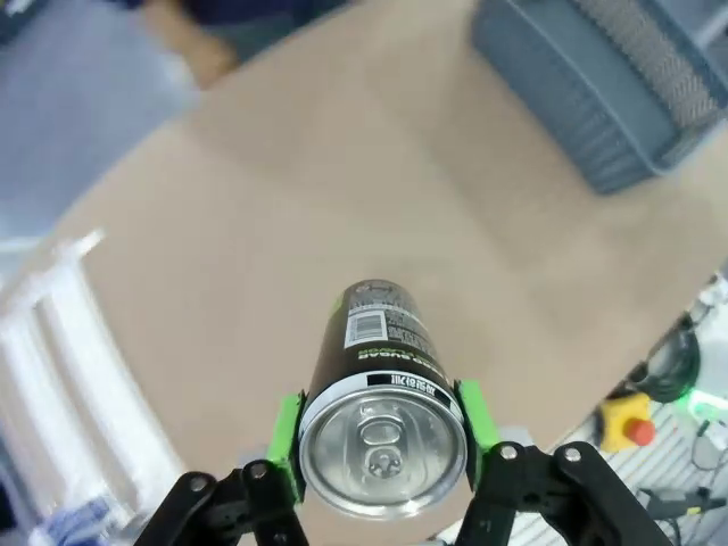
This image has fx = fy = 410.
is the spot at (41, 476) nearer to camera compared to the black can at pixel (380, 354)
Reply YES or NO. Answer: NO
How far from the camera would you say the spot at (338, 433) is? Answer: Looks like 11.6 cm.
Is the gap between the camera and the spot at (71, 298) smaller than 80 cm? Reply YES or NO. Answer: YES
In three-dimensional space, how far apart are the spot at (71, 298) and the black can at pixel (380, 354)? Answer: 48.9 cm or so.
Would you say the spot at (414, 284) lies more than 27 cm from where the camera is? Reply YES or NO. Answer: YES
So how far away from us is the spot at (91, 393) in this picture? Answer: About 42.0 cm from the camera.
